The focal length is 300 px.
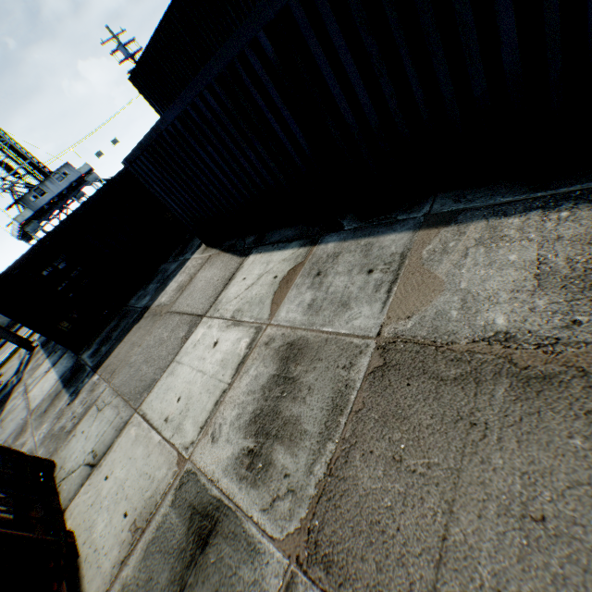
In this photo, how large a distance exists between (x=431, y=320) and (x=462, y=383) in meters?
0.72

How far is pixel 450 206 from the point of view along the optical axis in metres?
3.90

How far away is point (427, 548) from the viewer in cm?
194

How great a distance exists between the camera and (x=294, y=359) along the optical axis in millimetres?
3770

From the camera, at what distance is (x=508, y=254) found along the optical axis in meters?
2.96

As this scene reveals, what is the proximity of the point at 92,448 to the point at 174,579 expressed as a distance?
3.53 meters

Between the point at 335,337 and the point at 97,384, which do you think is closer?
the point at 335,337

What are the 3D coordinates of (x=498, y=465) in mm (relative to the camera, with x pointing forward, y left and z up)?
(1994, -1362, -1144)

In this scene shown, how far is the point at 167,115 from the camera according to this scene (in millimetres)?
5621

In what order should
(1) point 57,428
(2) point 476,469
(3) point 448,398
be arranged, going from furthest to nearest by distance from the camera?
(1) point 57,428 > (3) point 448,398 > (2) point 476,469

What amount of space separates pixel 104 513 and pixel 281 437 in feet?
9.70

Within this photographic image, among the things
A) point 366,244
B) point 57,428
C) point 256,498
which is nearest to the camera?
point 256,498

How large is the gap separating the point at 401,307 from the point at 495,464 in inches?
65.3

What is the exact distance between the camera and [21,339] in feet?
53.4

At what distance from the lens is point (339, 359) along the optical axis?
3355 millimetres

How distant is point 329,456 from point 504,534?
1.32 m

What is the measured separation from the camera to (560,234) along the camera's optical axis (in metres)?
2.78

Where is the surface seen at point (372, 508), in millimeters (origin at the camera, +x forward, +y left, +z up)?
(2256, -582, -1618)

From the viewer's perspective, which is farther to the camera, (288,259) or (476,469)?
(288,259)

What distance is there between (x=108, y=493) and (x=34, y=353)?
46.8 feet

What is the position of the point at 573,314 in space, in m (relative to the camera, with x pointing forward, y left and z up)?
(2.30, -2.16, -0.15)

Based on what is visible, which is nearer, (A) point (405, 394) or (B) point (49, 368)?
(A) point (405, 394)

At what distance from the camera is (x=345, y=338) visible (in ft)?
11.5
